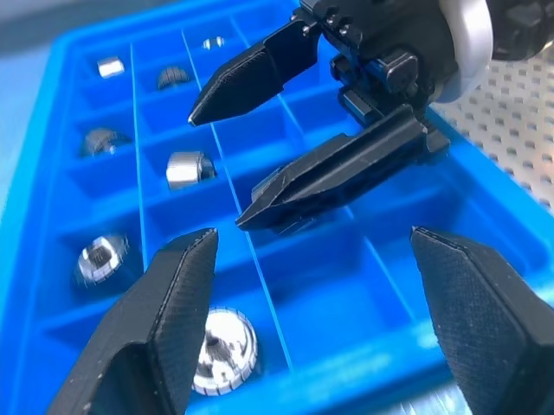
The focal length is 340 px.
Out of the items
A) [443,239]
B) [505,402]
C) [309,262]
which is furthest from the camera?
[309,262]

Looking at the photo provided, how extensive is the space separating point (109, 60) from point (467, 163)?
308mm

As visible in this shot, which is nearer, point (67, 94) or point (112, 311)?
point (112, 311)

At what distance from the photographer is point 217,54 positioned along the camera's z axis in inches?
11.58

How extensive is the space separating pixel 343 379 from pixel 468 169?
0.107 meters

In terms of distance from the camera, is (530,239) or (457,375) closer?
(457,375)

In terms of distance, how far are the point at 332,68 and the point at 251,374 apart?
0.492ft

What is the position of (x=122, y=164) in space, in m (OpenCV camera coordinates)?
(-0.104, -0.030, 0.226)

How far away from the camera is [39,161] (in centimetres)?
19.6

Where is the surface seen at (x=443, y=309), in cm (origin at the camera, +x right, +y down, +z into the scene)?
(4.2, 2.5, 8.6)

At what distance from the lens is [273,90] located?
18.2 cm

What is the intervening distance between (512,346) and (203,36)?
1.140 ft

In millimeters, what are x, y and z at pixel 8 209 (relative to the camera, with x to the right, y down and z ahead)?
(-140, 0, 174)

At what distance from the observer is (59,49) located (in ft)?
0.950

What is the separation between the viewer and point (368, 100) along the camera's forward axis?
0.485 ft

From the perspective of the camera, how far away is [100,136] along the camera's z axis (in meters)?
0.239

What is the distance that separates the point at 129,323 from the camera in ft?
0.207

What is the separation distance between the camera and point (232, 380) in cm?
14.2

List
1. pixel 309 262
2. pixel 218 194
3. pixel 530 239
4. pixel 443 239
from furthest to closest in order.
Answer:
1. pixel 218 194
2. pixel 309 262
3. pixel 530 239
4. pixel 443 239

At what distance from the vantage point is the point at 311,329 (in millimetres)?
165

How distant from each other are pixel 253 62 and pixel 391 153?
87mm

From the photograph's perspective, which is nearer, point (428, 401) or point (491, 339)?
point (491, 339)
